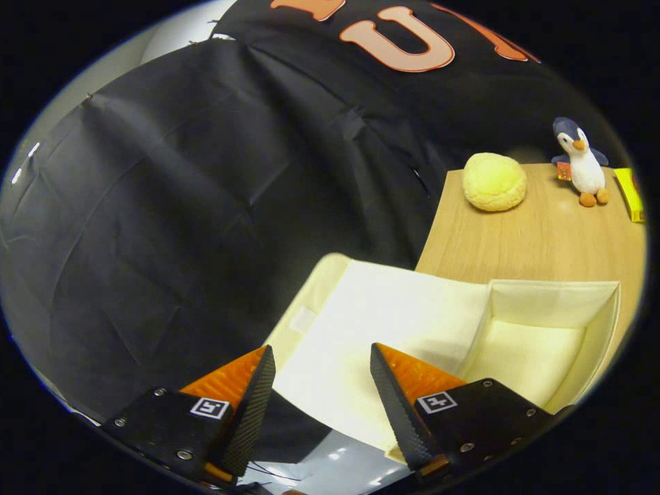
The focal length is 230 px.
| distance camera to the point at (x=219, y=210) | 0.548 m |
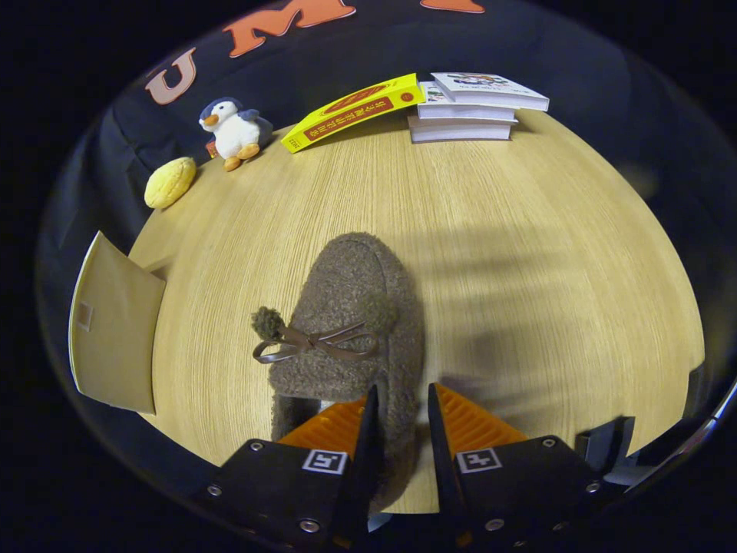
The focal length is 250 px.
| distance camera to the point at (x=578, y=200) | 0.198 m |
